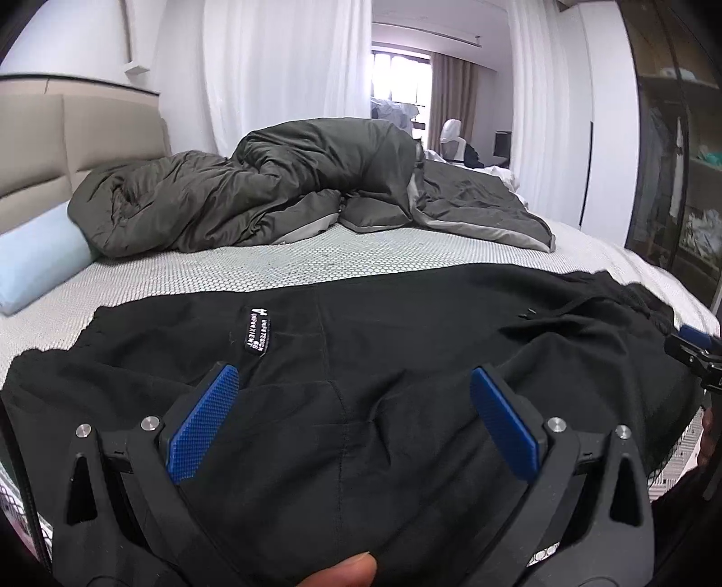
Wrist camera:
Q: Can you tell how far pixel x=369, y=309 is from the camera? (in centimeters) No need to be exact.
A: I'd say 44 cm.
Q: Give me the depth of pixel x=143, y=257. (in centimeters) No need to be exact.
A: Its depth is about 60 cm.
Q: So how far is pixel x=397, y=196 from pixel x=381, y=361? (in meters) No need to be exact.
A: Best guess: 0.67 m.
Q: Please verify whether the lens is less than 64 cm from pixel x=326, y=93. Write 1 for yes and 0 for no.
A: 0
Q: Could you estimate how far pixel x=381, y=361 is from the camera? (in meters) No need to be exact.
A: I'd estimate 0.33 m.
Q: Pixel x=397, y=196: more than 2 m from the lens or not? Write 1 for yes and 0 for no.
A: 0
